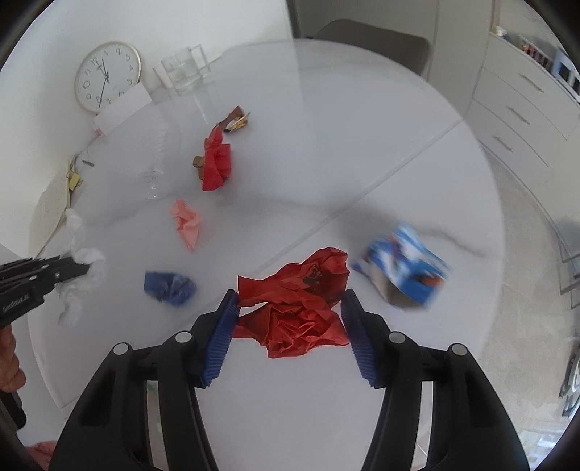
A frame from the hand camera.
The distance between the lens and pixel (324, 397) is 16 cm.
The distance from the camera to pixel (262, 413) is 16 cm.
Going straight from pixel (465, 247) to pixel (430, 245) covers 5 cm.
Pixel (448, 206) lies at roughly 22 cm from the camera.
Of pixel (250, 63) and pixel (430, 245), nearest the camera position is pixel (430, 245).
From where the picture was taken, pixel (260, 73) is about 43 cm away.
The camera is separated from pixel (465, 247) by 20 cm.
